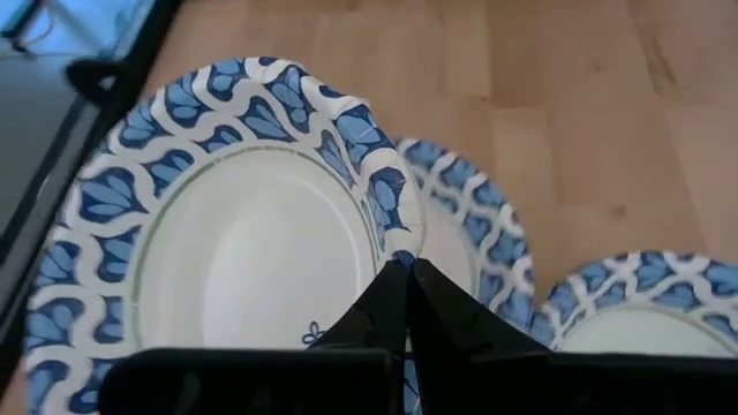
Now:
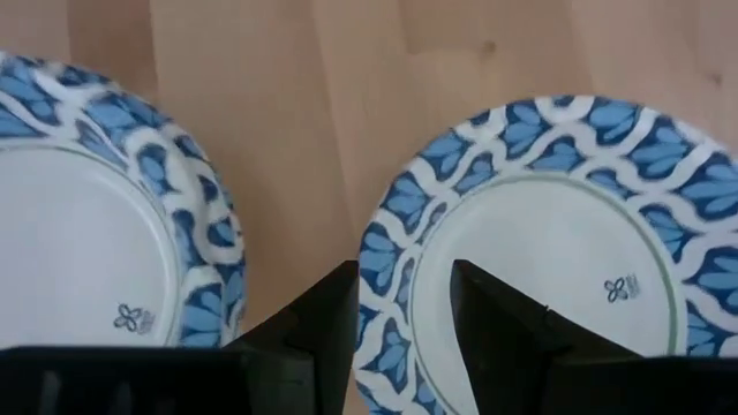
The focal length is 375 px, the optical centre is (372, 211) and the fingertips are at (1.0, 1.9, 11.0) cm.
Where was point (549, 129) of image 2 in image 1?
[672, 274]
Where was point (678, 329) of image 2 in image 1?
out of view
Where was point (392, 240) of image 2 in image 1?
[552, 323]
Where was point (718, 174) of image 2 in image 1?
out of view
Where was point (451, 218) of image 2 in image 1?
[585, 325]
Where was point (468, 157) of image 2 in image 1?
[609, 282]
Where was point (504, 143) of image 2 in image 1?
[636, 278]
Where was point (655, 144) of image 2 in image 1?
out of view
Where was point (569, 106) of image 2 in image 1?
[689, 262]
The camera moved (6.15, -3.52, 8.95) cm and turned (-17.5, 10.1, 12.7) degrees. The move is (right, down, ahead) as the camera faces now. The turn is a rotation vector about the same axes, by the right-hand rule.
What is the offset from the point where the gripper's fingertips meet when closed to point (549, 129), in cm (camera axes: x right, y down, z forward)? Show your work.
Same point in image 1: (672, 274)
Lens distortion: small, but there's too little parallax to triangulate reliably
Estimated depth ≈ 15.9 cm
Right of the camera = (x - centre x) · depth / focal length = (549 - 372) · 15.9 / 375 = 7.5 cm
Down from the camera = (y - centre y) · depth / focal length = (129 - 211) · 15.9 / 375 = -3.5 cm
Offset = (right, down, depth) - fingertips = (7.5, -3.5, 15.9) - (1.0, 1.9, 11.0) = (6.5, -5.4, 4.9) cm
Between the fingers? no
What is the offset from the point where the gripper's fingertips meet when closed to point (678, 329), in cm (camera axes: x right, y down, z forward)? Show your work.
Same point in image 1: out of view, so can't triangulate
Estimated depth ≈ 17.2 cm
Right of the camera ≈ 14.3 cm
Down from the camera ≈ 5.5 cm
Offset = (right, down, depth) - fingertips = (14.3, 5.5, 17.2) - (1.0, 1.9, 11.0) = (13.3, 3.6, 6.2) cm
Between the fingers? no
